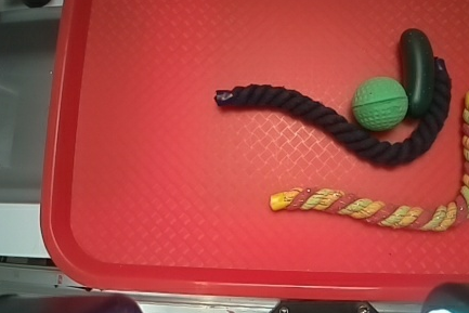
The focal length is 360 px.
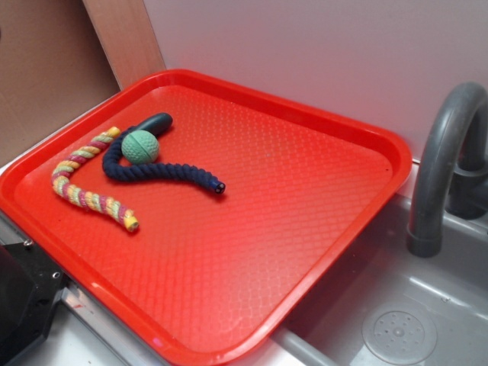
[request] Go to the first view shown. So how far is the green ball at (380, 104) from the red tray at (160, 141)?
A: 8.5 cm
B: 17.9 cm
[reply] B
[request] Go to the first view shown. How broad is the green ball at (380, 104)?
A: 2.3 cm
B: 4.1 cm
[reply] B
